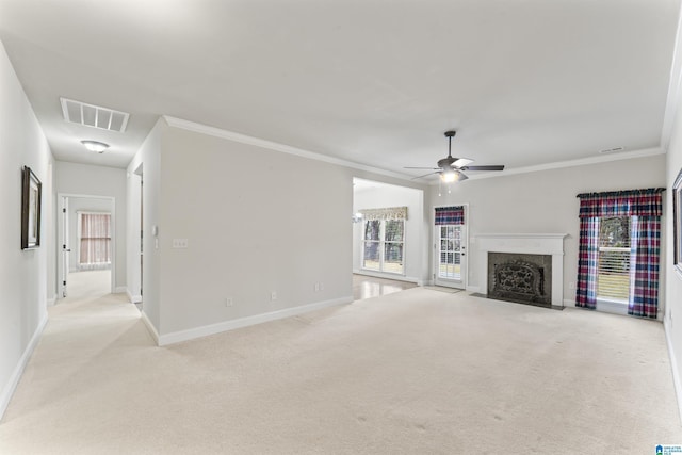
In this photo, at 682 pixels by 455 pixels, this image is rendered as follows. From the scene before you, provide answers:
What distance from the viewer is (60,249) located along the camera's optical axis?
5.82m

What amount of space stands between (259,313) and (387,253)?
5197 mm

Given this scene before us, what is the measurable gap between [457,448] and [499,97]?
296 centimetres

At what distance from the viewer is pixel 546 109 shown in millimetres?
3324

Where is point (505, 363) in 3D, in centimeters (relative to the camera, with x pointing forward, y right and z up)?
(313, 164, -136)

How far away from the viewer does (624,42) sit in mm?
2150

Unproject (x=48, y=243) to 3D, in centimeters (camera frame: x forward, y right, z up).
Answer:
(522, -487, -27)

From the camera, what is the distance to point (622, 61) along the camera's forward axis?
94.0 inches

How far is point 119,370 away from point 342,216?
3.76 m

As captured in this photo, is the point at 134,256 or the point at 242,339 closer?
the point at 242,339

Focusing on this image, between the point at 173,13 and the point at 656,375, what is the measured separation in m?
4.86

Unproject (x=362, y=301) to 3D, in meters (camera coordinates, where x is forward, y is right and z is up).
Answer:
(5.93, 0.41, -1.39)

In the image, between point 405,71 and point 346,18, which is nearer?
point 346,18

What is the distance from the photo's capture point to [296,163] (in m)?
4.96

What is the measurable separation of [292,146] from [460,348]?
3567 mm

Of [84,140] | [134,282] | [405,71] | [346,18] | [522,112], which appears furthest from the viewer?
[134,282]

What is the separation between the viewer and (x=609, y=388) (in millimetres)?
2654

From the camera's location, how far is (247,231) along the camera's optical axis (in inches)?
171

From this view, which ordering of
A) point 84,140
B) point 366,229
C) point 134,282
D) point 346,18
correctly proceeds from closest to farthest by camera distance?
point 346,18 → point 84,140 → point 134,282 → point 366,229

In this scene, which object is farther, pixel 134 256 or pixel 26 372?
pixel 134 256

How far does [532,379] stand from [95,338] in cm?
479

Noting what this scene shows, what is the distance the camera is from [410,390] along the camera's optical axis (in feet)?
8.54

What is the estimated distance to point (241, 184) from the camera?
4293 millimetres
